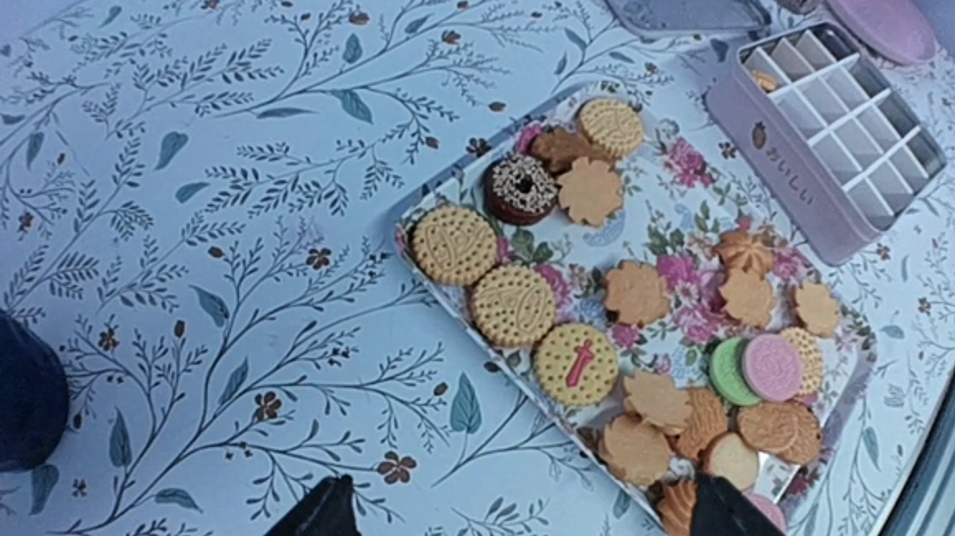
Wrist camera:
Operator: With a tolerance of 0.038 metres, is the gripper pointed at the dotted round cookie near (x=515, y=309)? (Y/N)
Robot: N.
Operator: How far left/right must the TCP travel to sit in line with the flowered tray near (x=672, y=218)? Use m. No need to be exact. Leave out the unit. Use signs: + is left.
Robot: -0.10
Operator: In the direction the fingers point, how far is the flowered tray ahead of the jaws? Use m. No need to be exact. Leave out the unit.
Robot: 0.28
